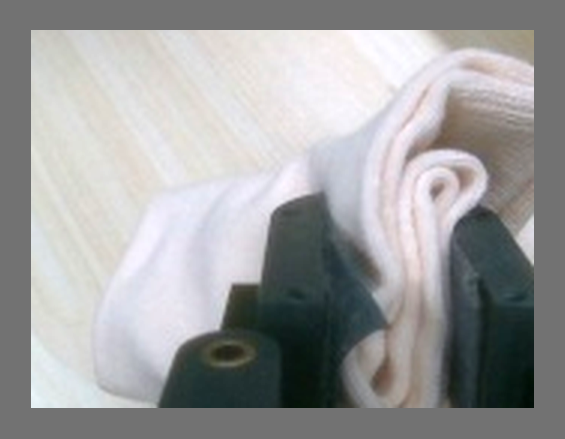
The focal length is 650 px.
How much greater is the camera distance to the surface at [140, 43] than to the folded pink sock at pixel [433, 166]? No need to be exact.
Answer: around 15 centimeters
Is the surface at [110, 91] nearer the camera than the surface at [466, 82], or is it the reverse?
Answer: the surface at [466, 82]
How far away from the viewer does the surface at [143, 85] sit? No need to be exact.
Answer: around 24 centimeters
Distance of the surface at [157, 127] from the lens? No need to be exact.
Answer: around 23 centimeters
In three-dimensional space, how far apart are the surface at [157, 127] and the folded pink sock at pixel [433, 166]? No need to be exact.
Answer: around 15 centimeters
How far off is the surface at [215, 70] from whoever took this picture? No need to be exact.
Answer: around 23 centimeters
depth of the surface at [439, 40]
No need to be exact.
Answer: around 22 centimeters
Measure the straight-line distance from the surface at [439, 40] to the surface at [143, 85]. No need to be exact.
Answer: around 11 centimeters
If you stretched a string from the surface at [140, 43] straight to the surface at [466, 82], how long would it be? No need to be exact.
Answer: around 18 centimeters
